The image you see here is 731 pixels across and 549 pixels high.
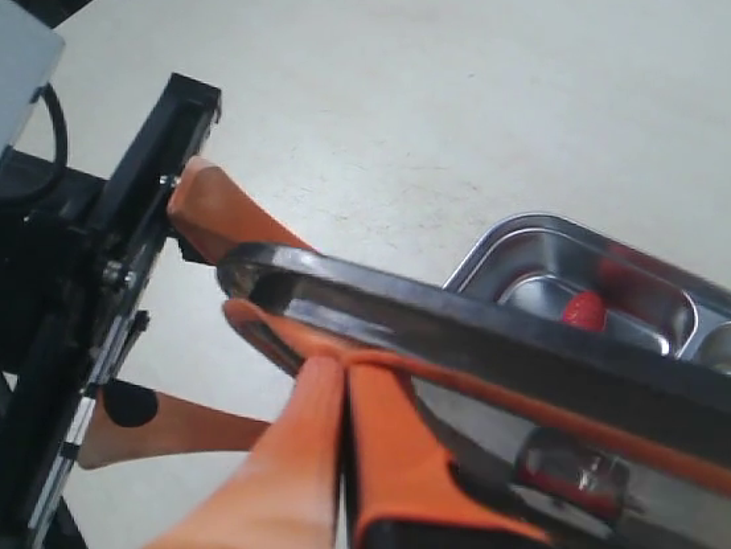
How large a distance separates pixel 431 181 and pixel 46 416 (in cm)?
38.5

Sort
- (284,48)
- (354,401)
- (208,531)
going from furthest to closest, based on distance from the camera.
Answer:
(284,48)
(354,401)
(208,531)

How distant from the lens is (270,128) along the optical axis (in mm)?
610

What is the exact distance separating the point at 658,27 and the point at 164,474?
526mm

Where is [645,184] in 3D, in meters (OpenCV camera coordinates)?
(0.204, -0.065, 0.477)

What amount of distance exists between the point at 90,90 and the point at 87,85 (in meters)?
0.012

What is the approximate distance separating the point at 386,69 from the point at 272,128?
0.121 meters

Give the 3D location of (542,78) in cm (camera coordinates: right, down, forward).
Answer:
(15.1, -16.6, 55.0)

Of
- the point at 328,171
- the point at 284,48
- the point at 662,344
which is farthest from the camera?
the point at 284,48

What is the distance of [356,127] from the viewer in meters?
0.580

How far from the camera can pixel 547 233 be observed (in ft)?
1.364

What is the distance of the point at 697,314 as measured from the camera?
372 millimetres

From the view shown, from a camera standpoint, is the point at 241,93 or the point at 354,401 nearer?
the point at 354,401

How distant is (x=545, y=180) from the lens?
19.73 inches

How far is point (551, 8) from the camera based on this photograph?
58.7cm

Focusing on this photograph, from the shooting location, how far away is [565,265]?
0.433 m

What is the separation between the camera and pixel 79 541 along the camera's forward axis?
1.520 feet

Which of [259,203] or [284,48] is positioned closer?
[259,203]

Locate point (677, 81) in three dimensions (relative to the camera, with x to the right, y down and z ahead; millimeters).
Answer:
(245, -152, 512)

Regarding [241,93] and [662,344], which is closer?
[662,344]

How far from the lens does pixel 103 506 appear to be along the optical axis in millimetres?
470

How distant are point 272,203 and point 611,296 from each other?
285mm

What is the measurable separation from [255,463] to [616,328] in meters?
0.390
